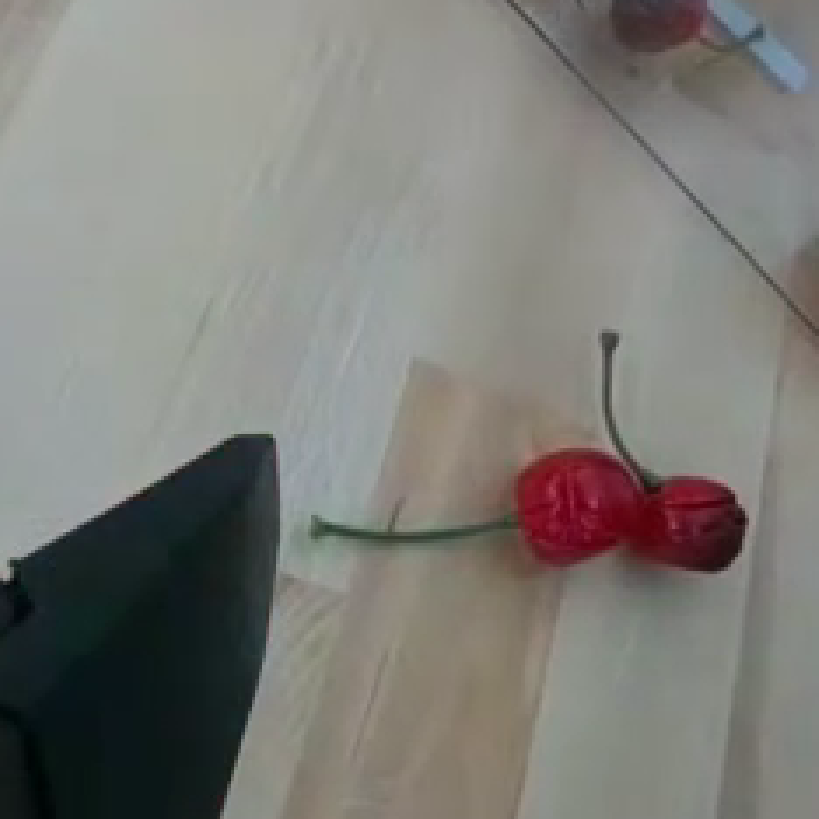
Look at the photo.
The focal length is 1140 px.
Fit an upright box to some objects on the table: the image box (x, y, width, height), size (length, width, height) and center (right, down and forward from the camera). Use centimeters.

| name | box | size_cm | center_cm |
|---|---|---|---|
| red cherry | [514, 448, 130, 119] | [2.2, 2.0, 1.7] | [3.1, 2.0, 22.4] |
| red cherry | [626, 476, 123, 98] | [2.0, 1.7, 1.8] | [5.4, 2.4, 23.3] |

